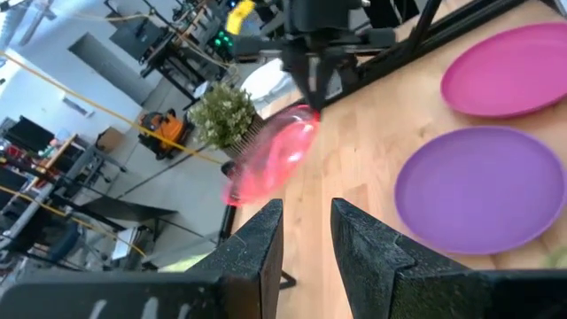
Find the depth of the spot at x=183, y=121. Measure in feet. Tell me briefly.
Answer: Estimated at 13.3 ft.
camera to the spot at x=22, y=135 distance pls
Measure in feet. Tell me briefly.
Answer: Depth: 13.5 ft.
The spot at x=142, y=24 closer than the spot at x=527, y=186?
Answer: no
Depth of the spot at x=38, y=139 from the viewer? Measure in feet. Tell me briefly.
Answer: 14.1 ft from the camera.
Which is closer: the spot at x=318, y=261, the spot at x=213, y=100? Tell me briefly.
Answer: The spot at x=318, y=261 sits closer.
